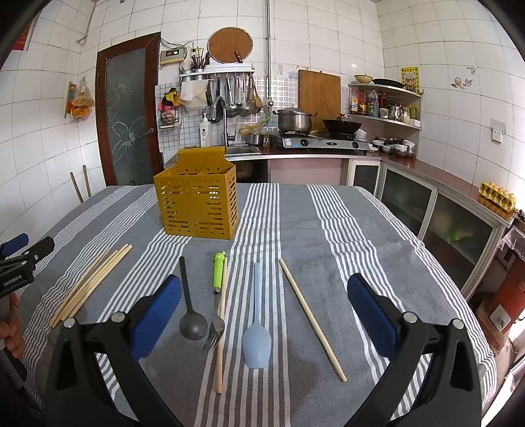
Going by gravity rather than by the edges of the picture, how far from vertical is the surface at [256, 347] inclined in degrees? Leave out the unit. 83
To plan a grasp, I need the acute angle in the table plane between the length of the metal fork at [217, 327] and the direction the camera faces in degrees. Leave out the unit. 4
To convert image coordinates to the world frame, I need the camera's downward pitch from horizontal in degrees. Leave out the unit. 27
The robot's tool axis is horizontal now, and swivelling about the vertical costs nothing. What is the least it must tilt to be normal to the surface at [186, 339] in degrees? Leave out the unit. 90
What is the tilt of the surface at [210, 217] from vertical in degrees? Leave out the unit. 1
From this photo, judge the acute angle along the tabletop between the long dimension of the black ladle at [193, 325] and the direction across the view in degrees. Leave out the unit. 62
